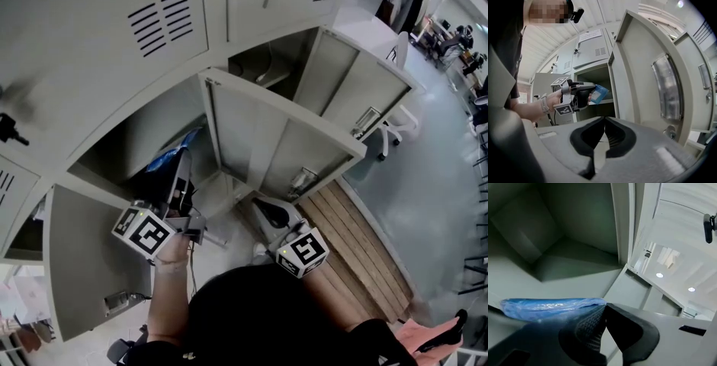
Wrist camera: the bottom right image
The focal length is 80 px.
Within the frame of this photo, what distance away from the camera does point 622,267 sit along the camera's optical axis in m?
0.243

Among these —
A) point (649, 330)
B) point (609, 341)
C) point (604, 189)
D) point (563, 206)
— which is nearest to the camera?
point (649, 330)

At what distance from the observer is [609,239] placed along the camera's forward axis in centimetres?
22.2

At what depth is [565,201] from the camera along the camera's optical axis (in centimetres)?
19.5

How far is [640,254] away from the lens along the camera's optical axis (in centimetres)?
31.8

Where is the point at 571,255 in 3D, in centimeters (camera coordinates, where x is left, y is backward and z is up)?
(13.3, -33.0, 7.8)

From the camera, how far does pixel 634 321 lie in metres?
0.067

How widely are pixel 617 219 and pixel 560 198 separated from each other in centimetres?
24.4

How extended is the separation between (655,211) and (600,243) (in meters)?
0.315

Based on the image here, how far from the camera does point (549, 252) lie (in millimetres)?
383

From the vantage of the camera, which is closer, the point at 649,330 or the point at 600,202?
the point at 649,330

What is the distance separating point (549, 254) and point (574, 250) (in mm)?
154

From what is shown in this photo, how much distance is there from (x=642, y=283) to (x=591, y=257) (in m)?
0.194

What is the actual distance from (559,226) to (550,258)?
0.185 metres

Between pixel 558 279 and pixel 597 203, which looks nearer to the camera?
pixel 597 203

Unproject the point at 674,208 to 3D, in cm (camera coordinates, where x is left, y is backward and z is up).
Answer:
(-72.1, -49.7, 64.4)

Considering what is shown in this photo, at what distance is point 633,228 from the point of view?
0.517 ft

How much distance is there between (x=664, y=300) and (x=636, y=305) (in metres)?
0.097

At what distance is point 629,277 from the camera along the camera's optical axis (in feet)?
0.769

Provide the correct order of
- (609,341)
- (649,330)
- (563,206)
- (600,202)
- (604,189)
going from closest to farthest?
(649,330)
(604,189)
(600,202)
(609,341)
(563,206)

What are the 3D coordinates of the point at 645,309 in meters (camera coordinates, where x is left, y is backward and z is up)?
(-0.112, -0.195, -0.094)

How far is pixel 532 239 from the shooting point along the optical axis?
0.309 metres

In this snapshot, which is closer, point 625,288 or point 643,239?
point 625,288
